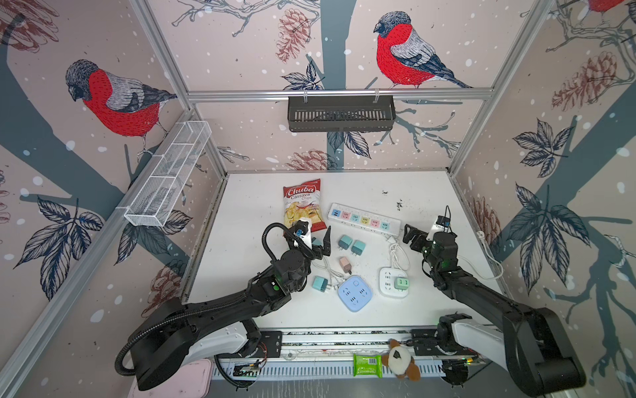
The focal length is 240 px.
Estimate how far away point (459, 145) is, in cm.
115.7
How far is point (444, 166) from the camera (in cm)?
127.0
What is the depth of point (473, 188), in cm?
111.0
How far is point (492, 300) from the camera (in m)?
0.512
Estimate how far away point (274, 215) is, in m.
1.070
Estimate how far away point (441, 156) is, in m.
1.216
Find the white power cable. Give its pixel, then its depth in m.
(481, 233), 1.020 m
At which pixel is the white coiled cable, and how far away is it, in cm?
(335, 277), 85.8 cm
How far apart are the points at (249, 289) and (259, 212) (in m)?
0.543
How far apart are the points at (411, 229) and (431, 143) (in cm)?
55.1
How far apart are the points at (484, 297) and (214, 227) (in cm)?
97.3
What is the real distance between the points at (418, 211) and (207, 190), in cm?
100.9
